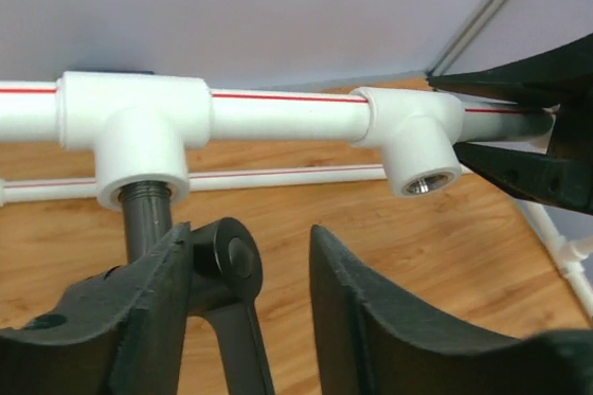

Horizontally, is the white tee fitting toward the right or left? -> right
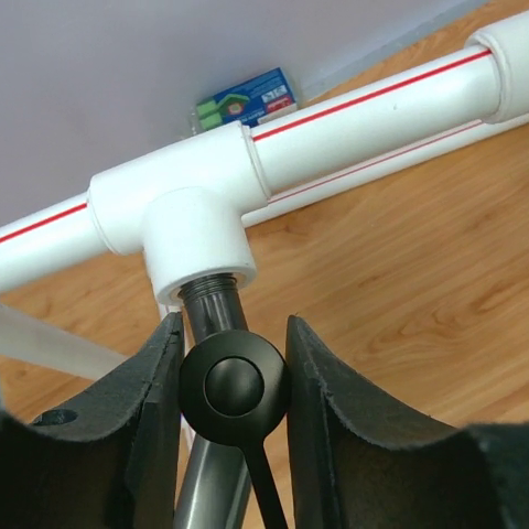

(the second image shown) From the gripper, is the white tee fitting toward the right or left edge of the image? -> left
